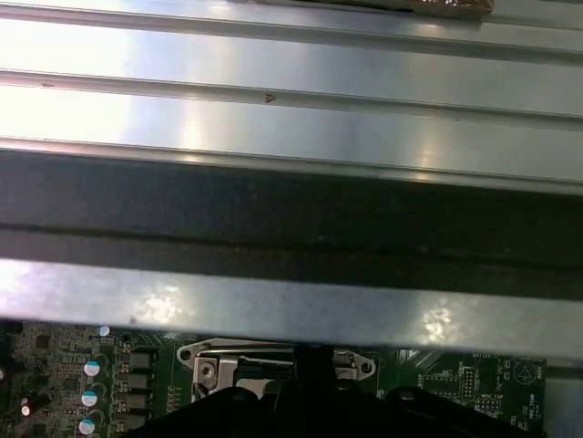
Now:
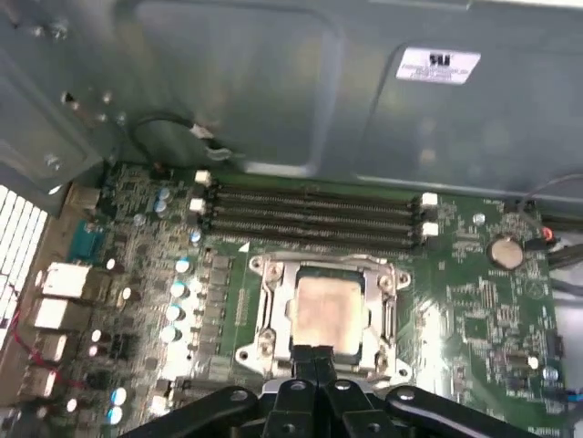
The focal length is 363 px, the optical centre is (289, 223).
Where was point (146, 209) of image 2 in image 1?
hidden
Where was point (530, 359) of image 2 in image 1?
out of view
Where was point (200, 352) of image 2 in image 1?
out of view
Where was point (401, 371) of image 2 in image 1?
out of view
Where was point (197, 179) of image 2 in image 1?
hidden
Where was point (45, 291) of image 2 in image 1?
out of view
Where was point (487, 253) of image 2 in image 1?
hidden
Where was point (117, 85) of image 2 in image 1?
out of view
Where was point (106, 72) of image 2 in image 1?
out of view
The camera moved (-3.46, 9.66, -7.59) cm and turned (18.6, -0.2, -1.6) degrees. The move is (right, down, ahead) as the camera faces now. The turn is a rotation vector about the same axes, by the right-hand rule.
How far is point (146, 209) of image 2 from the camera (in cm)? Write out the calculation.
Match in image 1: hidden, so can't triangulate
Depth ≈ 24.3 cm
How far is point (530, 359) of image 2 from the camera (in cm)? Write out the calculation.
Match in image 1: out of view, so can't triangulate
Depth ≈ 20.2 cm
